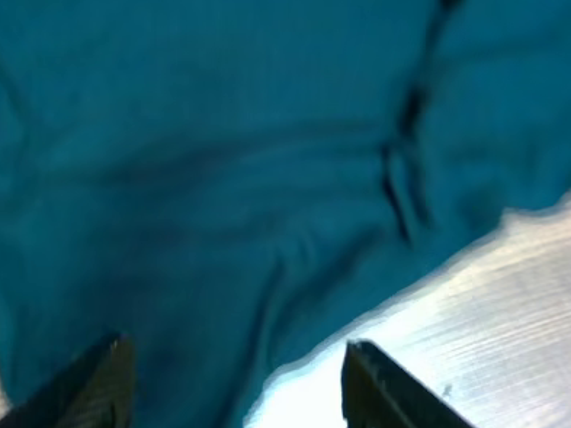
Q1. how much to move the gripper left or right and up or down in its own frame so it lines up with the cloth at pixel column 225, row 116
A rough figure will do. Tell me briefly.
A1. Move 11 millimetres left and 29 millimetres down.

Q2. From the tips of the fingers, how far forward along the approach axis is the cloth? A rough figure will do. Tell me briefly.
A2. Roughly 253 millimetres.

